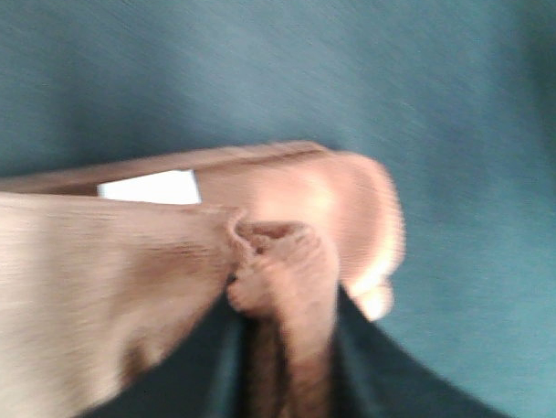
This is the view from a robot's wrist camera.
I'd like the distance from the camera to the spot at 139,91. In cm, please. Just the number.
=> 19
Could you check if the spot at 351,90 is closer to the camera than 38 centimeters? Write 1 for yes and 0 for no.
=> 1
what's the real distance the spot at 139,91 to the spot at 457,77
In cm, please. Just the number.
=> 20
